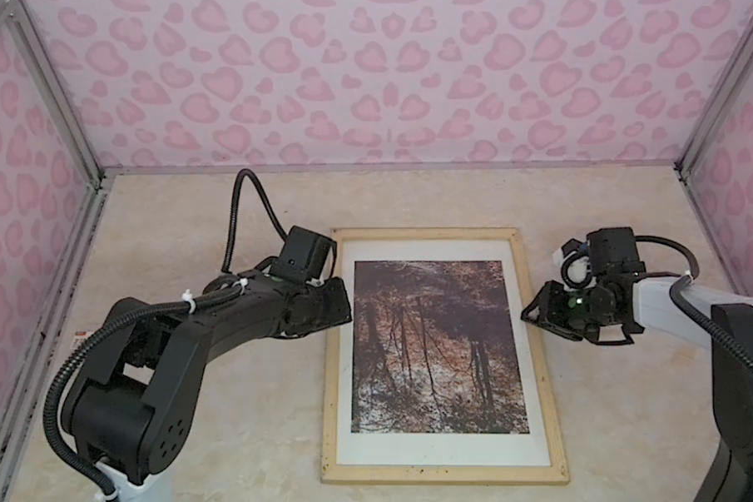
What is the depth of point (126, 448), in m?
0.501
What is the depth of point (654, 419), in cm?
91.5
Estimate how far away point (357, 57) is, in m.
1.079
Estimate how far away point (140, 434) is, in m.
0.499
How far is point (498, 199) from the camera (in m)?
1.185
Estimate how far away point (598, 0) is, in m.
1.001
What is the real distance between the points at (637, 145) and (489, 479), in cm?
74.1
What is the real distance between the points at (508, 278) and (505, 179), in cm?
24.4
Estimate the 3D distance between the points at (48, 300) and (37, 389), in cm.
18.5
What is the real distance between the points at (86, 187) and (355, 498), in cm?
81.5
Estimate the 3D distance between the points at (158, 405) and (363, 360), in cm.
48.1
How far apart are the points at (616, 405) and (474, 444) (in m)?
0.230
